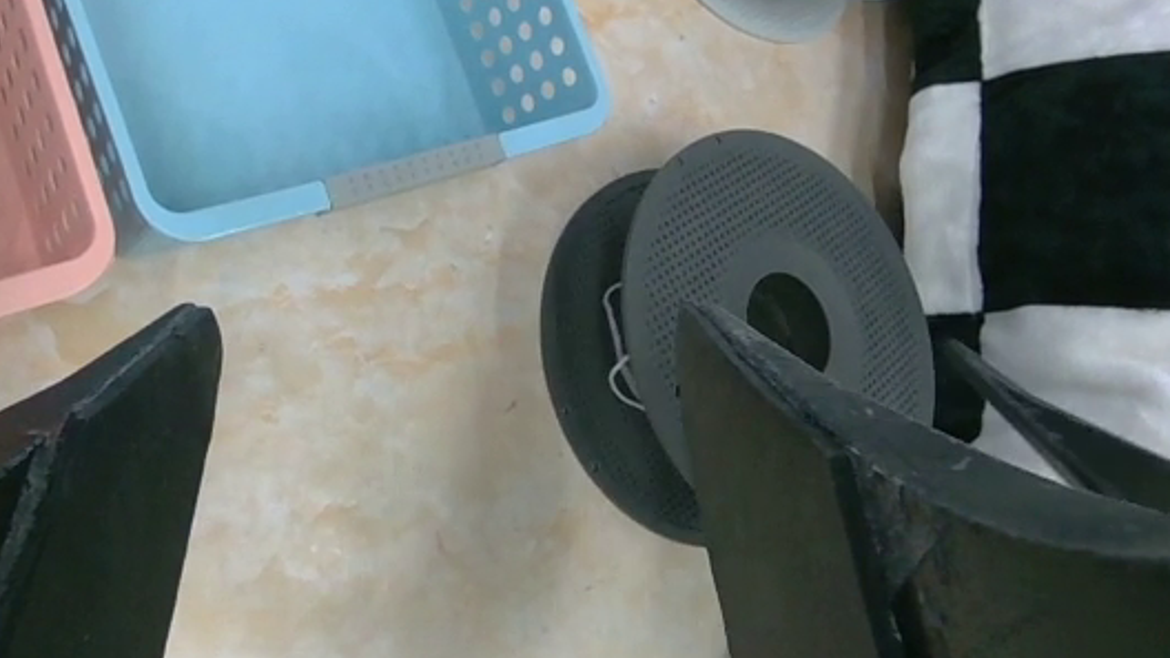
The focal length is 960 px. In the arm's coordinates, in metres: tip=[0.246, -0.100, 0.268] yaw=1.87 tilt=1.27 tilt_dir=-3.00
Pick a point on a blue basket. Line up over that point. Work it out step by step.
Blue basket: at (344, 56)
Where the gripper would land: (129, 465)
Gap right in the picture ~ 0.075 m
Gap up in the picture ~ 0.192 m
Picture right, in the arm's axes = (cos(yaw), sin(yaw)) = (cos(1.87), sin(1.87)) = (-0.295, 0.956)
Picture up, in the arm's axes = (-sin(yaw), cos(yaw)) = (-0.956, -0.295)
Move = gap right * picture right + gap up * picture up = 0.075 * (-0.295, 0.956) + 0.192 * (-0.956, -0.295) = (-0.206, 0.015) m
New position = tip + move = (0.246, -0.100) + (-0.206, 0.015) = (0.040, -0.085) m
Distance to move = sqrt((-0.206)**2 + 0.015**2) = 0.207 m
Lined up before moving (within 0.02 m)? 0.207 >= 0.02, so no
